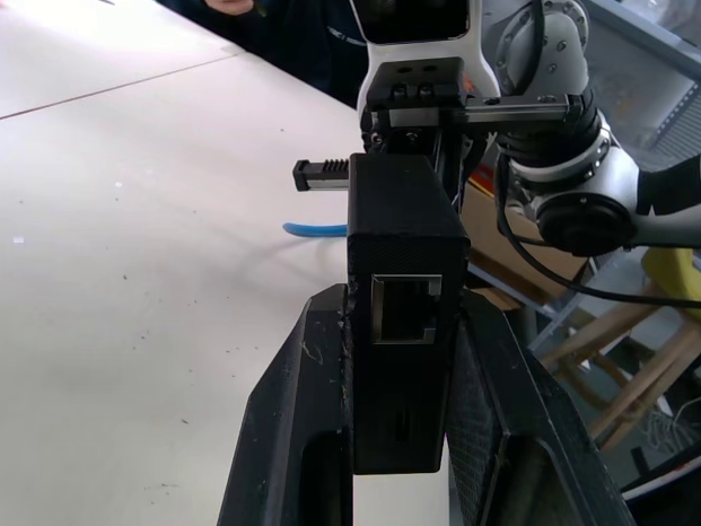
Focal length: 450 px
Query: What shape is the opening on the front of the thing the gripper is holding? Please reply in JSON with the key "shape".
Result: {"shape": "rectangular"}
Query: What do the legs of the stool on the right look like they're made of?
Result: They look like they're made of wood.
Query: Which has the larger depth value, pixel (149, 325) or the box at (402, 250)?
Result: pixel (149, 325)
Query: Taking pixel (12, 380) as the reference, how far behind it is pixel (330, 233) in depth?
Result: 19.8 centimeters
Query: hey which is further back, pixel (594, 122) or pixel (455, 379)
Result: pixel (594, 122)
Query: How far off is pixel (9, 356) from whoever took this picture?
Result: 20.1 centimeters
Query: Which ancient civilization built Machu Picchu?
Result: The Inca
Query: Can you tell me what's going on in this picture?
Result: A black gripper holds a black device with a socket above a white table, with another robot arm facing it and a cluttered area with a stool off to the right.
